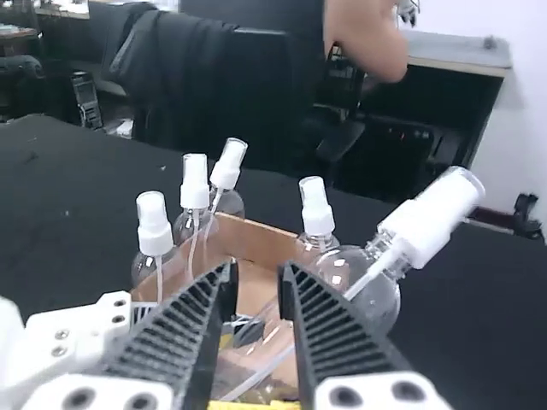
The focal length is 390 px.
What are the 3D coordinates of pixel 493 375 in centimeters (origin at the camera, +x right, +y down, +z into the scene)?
(17.9, 13.8, 30.8)

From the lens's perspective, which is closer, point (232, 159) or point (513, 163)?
point (232, 159)

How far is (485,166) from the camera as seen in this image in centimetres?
164.2

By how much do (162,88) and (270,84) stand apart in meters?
0.196

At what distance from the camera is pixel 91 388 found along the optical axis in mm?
74

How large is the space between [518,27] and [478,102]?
0.324 metres

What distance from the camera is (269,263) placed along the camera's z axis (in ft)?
1.278

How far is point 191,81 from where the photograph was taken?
692 millimetres

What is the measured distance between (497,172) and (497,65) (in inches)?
20.78

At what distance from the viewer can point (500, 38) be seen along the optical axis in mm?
1453

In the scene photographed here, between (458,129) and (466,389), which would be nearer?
(466,389)

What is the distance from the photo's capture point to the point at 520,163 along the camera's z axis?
1545mm

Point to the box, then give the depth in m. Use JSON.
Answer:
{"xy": [257, 243], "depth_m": 0.385}

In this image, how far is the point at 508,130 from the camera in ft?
5.037

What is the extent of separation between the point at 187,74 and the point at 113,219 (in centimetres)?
33.6

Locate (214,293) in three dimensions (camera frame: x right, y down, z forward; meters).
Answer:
(-0.015, 0.027, 0.113)

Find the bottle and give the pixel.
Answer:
(363,286)

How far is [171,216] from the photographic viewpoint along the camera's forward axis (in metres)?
0.466

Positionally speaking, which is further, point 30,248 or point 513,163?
point 513,163
